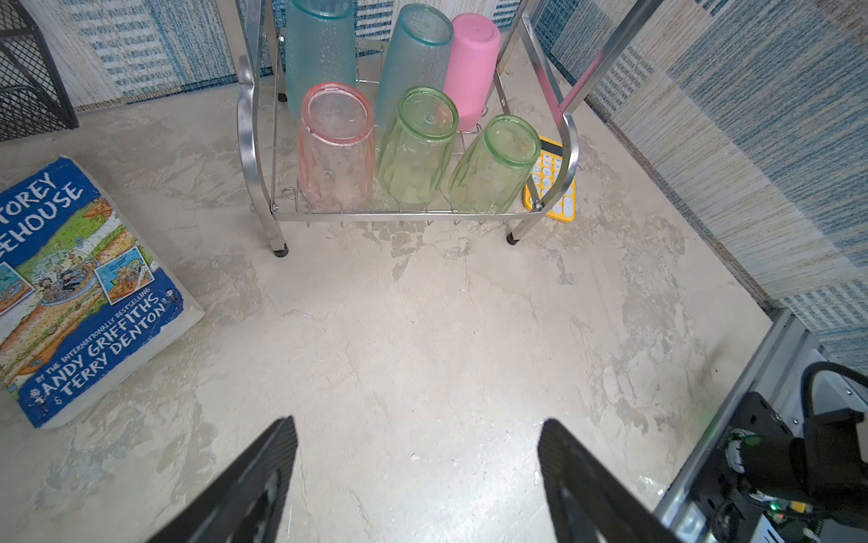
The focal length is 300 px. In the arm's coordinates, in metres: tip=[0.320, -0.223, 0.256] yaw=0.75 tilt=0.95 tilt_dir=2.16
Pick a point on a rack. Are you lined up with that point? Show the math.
Rack: at (246, 126)
Spot straight below the gripper: (361, 429)
Gap right in the image ~ -0.113 m
Gap up in the image ~ 0.197 m
Image right, in the arm's axes = (cos(yaw), sin(yaw)) = (cos(0.75), sin(0.75)) = (0.732, 0.682)
Image up, in the arm's axes = (-sin(yaw), cos(yaw)) = (-0.682, 0.732)
Move = gap right * image right + gap up * image up = -0.113 * (0.732, 0.682) + 0.197 * (-0.682, 0.732) = (-0.217, 0.067) m
Target = tip + move = (0.320, -0.223) + (-0.217, 0.067) = (0.103, -0.156) m
Distance to move = sqrt((-0.217)**2 + 0.067**2) = 0.227 m
Lined up (within 0.02 m)? 0.227 >= 0.02, so no
